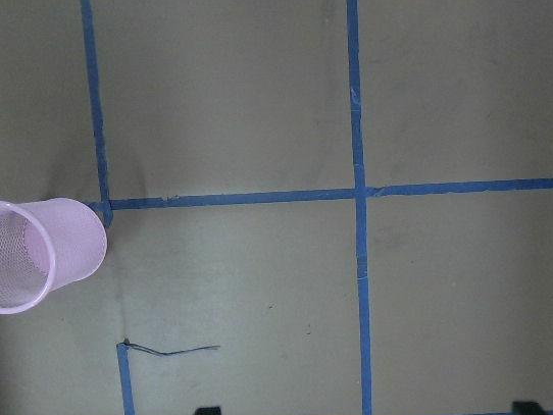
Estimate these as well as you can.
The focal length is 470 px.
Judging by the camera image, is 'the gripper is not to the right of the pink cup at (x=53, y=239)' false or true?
false

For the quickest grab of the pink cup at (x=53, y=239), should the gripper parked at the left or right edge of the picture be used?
left

